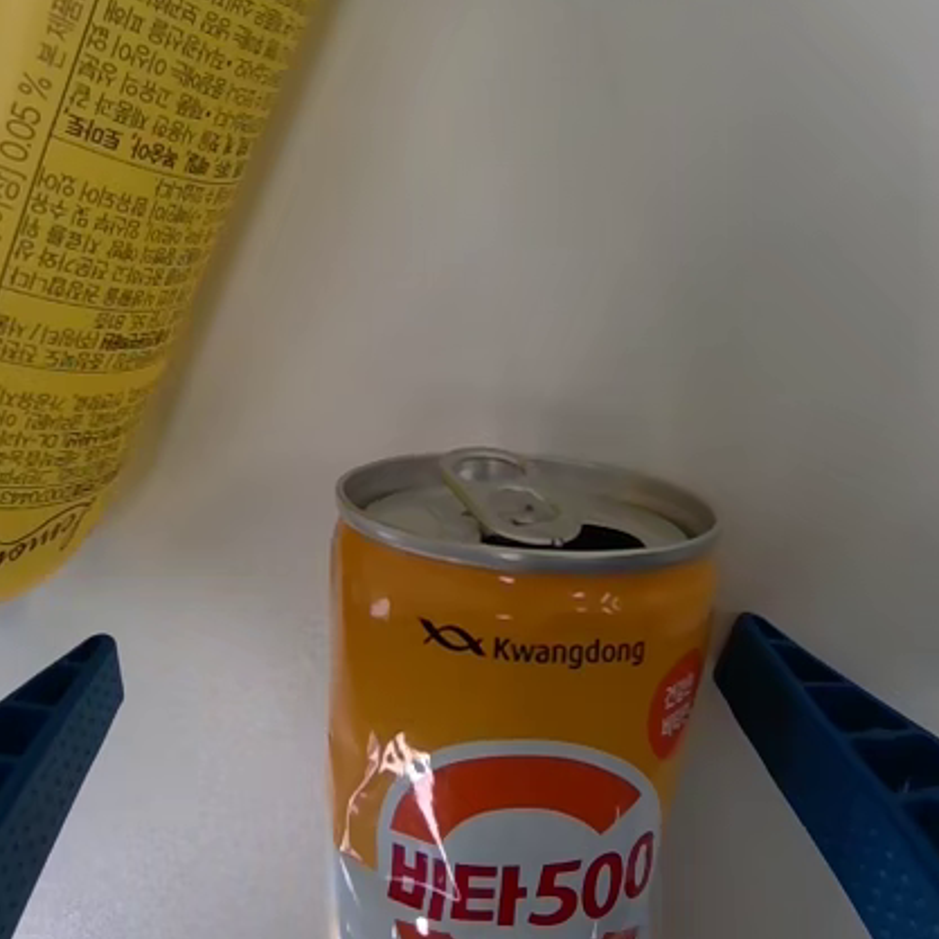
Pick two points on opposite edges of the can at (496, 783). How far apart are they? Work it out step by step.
Actual size ≈ 4.3 cm
Opposite edges: (328, 779), (666, 788)
Size in the image = sqrt((666 - 328)^2 + (788 - 779)^2) = 338 px
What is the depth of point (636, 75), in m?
0.135
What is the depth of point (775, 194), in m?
0.129
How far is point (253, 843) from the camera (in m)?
0.184
